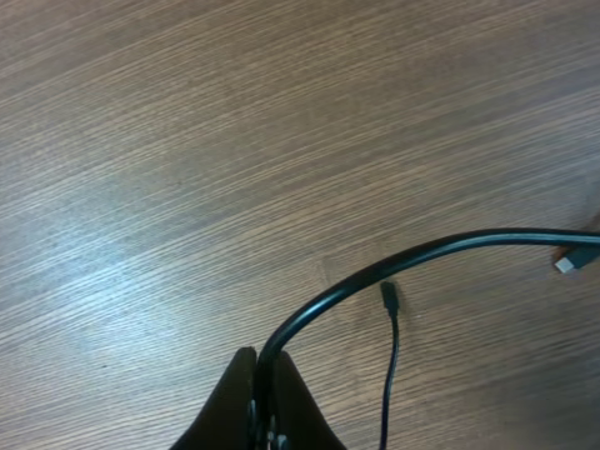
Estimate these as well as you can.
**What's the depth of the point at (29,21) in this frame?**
About 27.4 centimeters from the camera.

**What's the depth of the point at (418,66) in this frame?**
About 27.0 centimeters from the camera.

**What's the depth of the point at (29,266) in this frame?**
About 26.1 centimeters from the camera.

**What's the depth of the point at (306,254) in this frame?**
About 26.1 centimeters from the camera.

